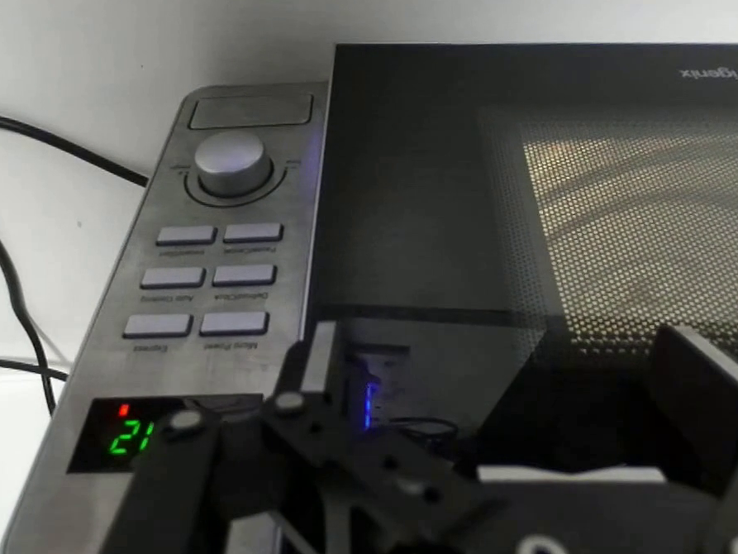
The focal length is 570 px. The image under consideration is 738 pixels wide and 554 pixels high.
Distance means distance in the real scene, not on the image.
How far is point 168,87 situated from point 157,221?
123 millimetres

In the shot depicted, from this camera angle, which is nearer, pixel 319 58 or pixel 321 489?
pixel 321 489

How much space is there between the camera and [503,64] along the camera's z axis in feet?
0.908

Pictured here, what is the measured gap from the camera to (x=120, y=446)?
0.174m

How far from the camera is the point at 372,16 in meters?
0.288

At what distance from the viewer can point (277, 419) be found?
0.363ft

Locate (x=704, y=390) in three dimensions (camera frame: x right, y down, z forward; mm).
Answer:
(80, 27, 132)

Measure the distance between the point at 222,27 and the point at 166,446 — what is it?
25.3cm

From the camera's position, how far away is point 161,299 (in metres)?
0.208

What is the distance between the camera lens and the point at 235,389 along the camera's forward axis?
0.184 m

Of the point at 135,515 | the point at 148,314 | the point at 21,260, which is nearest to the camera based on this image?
the point at 135,515

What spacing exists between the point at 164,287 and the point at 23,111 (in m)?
0.204

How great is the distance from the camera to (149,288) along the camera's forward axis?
0.212m

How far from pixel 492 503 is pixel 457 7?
0.264 meters

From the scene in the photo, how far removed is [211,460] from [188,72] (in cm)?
26.9

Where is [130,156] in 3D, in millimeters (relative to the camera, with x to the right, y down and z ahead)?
(-150, -76, 360)

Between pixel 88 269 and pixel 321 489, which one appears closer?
pixel 321 489

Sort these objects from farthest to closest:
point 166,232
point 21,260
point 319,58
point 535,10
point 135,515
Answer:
point 21,260 → point 319,58 → point 535,10 → point 166,232 → point 135,515

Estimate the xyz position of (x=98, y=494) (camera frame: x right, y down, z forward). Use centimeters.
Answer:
(-7.8, 6.3, 16.6)

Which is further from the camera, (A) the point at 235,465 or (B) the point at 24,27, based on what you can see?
(B) the point at 24,27

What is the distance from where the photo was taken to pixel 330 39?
0.298m

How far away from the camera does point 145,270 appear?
0.216 metres

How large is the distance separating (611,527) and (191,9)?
0.297 meters
